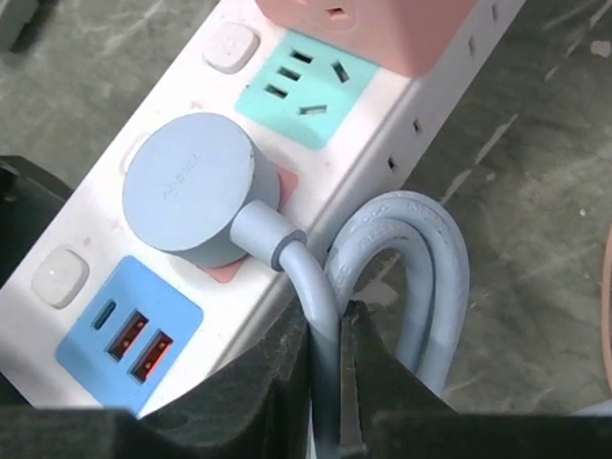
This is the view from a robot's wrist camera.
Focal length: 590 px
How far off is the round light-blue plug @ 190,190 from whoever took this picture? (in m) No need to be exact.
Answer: Approx. 0.14m.
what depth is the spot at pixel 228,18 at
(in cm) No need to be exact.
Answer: Approx. 18cm.
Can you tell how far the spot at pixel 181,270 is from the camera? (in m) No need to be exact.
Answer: Approx. 0.16m.
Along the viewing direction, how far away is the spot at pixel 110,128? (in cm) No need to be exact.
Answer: Approx. 32cm.
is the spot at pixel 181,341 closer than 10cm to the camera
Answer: No.
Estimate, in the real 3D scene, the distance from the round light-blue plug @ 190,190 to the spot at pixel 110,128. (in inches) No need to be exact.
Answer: Approx. 8in.
